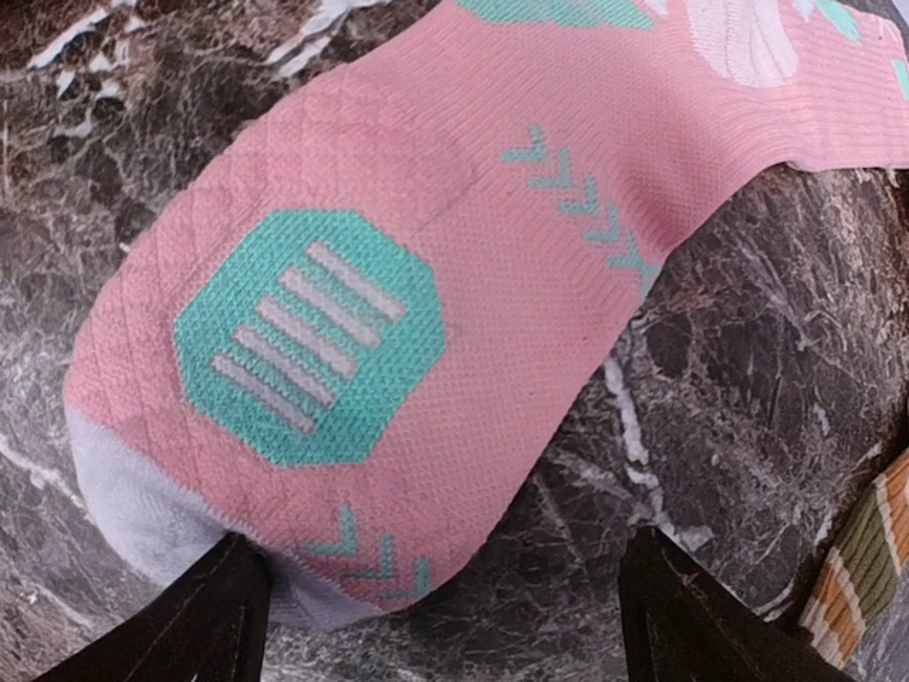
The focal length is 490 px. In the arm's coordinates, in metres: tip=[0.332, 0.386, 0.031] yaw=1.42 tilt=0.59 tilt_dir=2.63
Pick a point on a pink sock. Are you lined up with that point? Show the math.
Pink sock: pixel (333, 361)
Where the gripper would land: (443, 587)
Error right in the image ≈ -0.022 m
Error up in the image ≈ 0.047 m
Image right, in the arm's axes = (cos(yaw), sin(yaw)) = (cos(1.42), sin(1.42)) = (0.150, 0.989)
Image up, in the arm's axes = (-sin(yaw), cos(yaw)) = (-0.989, 0.150)
Move = error right × image right + error up × image up = -0.022 × (0.150, 0.989) + 0.047 × (-0.989, 0.150) = (-0.050, -0.015) m
New position = tip + move = (0.332, 0.386) + (-0.050, -0.015) = (0.282, 0.371) m
Distance to move = √((-0.050)² + (-0.015)²) = 0.052 m
Lined up (within 0.02 m)? 0.052 ≥ 0.02, so no
